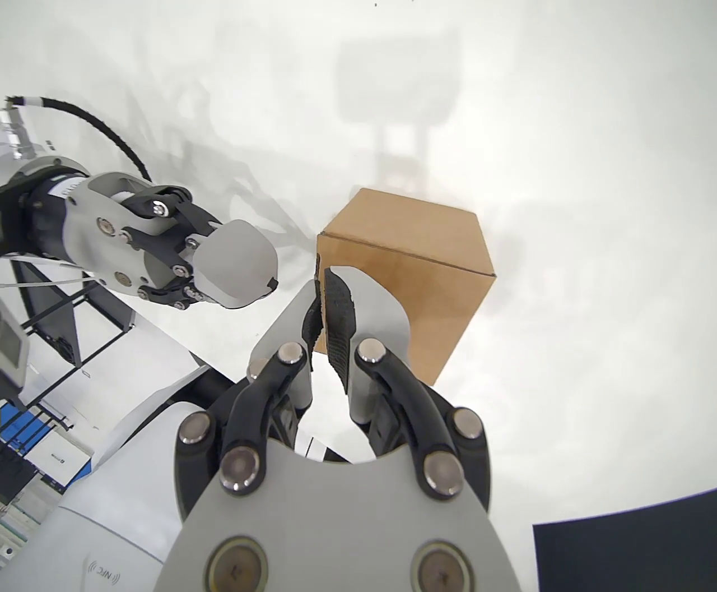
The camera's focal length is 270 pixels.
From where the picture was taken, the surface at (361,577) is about 43 mm away.
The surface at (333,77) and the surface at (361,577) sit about 213 mm from each other.
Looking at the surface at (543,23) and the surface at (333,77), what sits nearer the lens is the surface at (543,23).
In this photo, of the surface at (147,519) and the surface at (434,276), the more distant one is the surface at (147,519).
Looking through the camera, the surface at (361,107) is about 164 mm away.
